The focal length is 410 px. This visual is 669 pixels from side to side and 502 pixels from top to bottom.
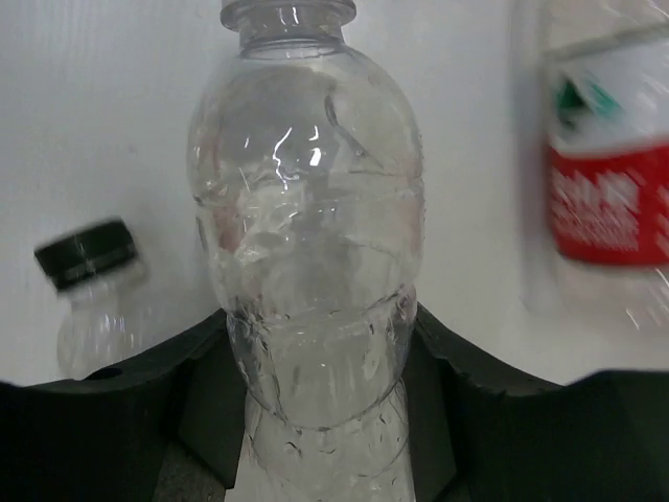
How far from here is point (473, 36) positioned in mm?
181

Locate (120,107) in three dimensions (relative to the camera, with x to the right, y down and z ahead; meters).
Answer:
(-0.090, -0.057, 0.165)

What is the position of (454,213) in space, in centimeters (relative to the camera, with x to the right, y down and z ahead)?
(5.5, -1.7, 20.3)

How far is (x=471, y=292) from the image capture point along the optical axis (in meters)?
0.217

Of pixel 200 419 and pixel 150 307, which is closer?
pixel 200 419

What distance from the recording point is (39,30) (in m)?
0.153

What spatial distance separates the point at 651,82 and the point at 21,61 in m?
0.232

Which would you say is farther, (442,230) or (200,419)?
(442,230)

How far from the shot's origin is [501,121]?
194mm

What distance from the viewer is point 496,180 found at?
202 millimetres

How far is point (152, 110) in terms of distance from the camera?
0.167 metres

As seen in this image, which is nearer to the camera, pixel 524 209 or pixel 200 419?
pixel 200 419

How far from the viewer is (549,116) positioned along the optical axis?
18.1 centimetres

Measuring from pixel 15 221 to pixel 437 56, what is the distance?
0.194m

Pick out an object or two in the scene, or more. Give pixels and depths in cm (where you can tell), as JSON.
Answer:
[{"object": "clear bottle", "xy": [308, 241]}, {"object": "black-capped bottle", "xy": [89, 282], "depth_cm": 15.4}]

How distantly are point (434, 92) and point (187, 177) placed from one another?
0.116m

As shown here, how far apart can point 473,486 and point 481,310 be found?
0.162 meters

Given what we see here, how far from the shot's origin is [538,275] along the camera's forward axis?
0.727 feet
